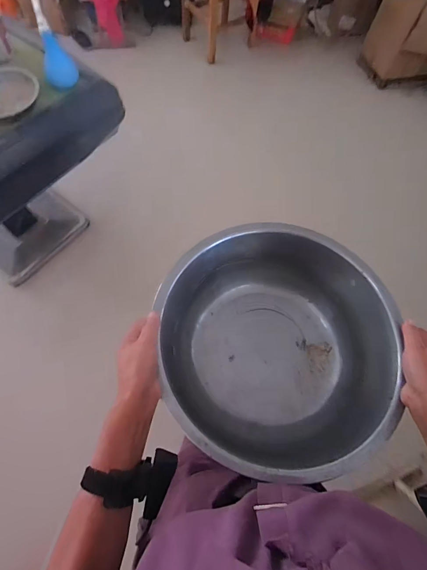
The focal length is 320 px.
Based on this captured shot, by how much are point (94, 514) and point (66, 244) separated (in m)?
1.547

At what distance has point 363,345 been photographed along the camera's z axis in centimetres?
53.9

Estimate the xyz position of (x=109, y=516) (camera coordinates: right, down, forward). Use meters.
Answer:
(-0.113, 0.252, 0.346)

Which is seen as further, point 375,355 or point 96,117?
point 96,117

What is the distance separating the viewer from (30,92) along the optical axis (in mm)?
1013

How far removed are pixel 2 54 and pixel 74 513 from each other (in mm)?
1392

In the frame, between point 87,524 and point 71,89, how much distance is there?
1.188 meters

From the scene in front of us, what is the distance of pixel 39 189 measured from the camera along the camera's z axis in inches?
41.05

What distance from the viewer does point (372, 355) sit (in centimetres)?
52.2

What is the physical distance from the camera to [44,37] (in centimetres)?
94.8

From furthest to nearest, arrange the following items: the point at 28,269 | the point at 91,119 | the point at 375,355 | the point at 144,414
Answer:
the point at 28,269 → the point at 91,119 → the point at 375,355 → the point at 144,414

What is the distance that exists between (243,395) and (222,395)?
37mm

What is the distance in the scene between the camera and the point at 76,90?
3.364ft

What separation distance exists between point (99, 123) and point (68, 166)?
18.2cm

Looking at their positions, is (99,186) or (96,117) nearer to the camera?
(96,117)

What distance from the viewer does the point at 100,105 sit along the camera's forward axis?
1.059 m

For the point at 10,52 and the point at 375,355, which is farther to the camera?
the point at 10,52

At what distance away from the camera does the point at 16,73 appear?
0.975 meters

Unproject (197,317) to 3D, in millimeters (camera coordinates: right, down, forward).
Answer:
(-29, 61, 589)

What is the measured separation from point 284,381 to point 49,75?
113.7 cm

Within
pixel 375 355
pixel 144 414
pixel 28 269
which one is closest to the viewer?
pixel 144 414

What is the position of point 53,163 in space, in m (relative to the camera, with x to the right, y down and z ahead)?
(-0.514, -0.389, 1.018)

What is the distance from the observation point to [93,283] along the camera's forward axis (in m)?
1.360
